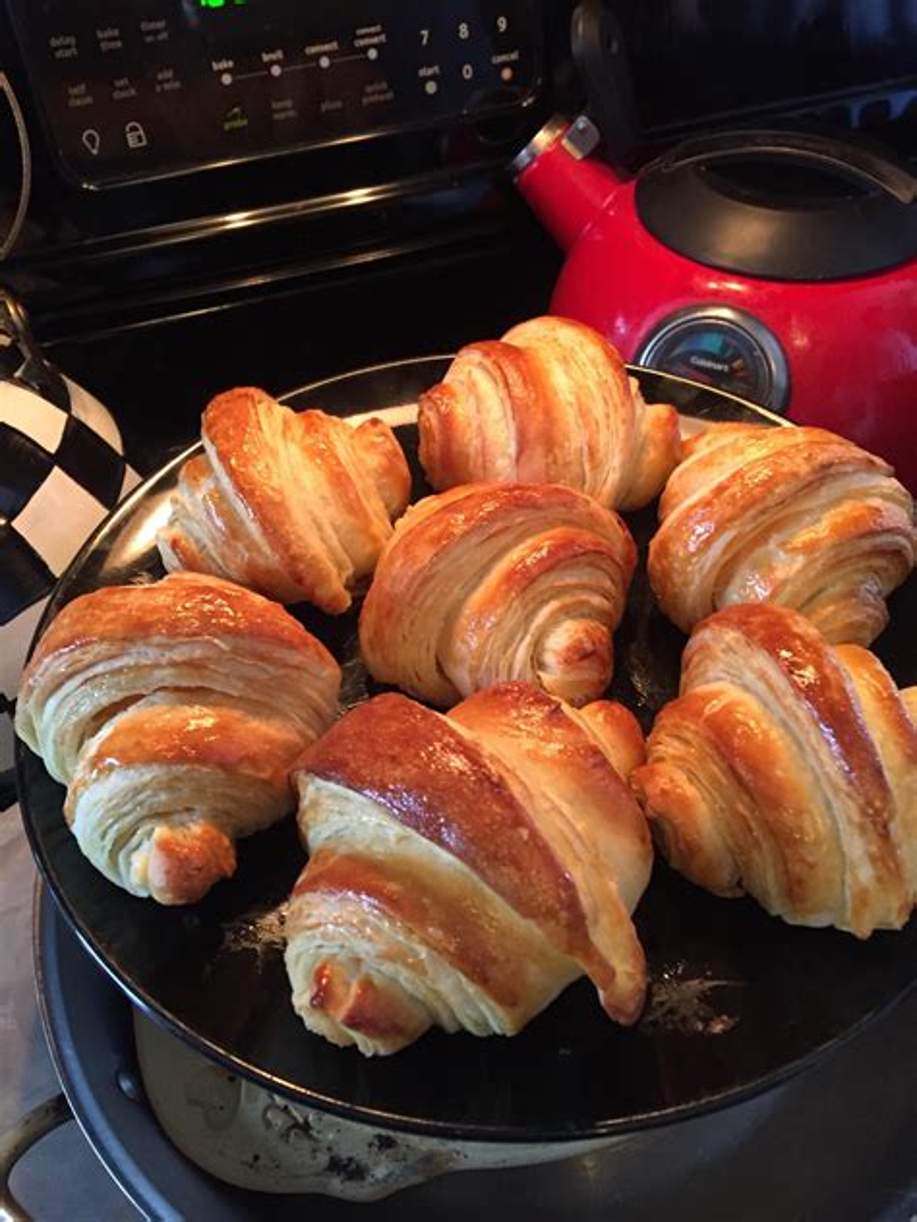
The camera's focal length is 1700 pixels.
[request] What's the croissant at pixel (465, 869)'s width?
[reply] 12.0 centimeters
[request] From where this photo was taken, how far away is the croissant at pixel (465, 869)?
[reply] 46.8 centimeters
